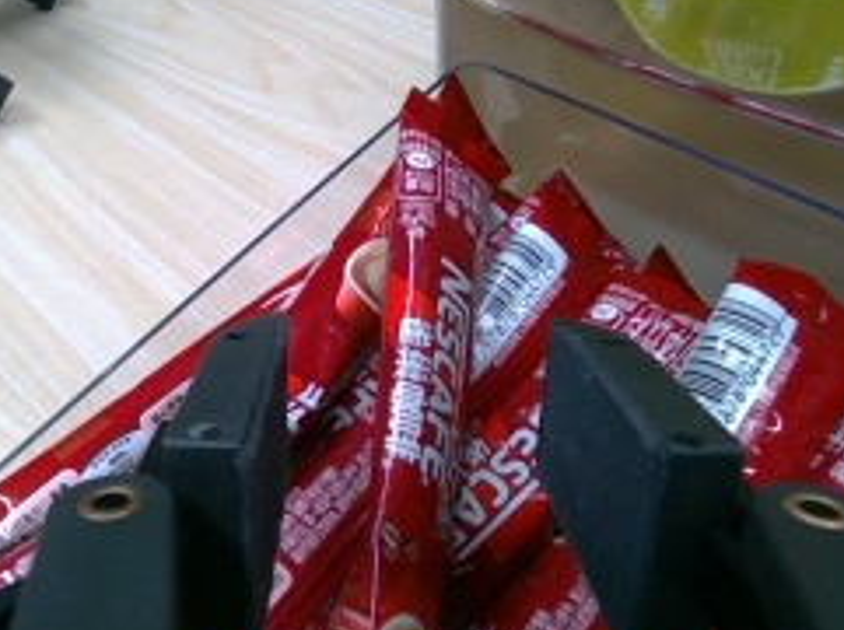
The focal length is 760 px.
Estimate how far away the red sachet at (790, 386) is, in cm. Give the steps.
Actual span ≈ 2.4 cm
Edge pixels: (705, 325), (838, 421)
Span in the image = √((838 − 705)² + (421 − 325)²) = 164 px
Distance = focal length × actual span ÷ span in the image = 760 × 2.4 ÷ 164 = 11.1 cm
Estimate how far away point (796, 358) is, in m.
0.113
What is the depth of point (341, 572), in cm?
11.9
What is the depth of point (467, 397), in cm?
13.0
